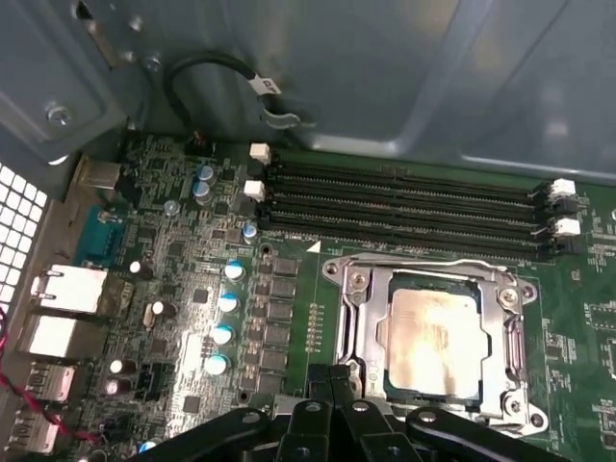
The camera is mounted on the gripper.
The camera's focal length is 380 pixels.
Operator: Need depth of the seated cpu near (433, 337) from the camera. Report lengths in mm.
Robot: 165 mm
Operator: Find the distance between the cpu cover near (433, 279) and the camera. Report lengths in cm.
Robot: 17.9 cm
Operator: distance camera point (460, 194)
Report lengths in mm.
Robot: 194 mm
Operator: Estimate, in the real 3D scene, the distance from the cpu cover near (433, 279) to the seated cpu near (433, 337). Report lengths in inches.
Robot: 1.1 in
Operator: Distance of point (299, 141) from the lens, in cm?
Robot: 19.9 cm
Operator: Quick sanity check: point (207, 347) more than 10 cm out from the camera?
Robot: yes
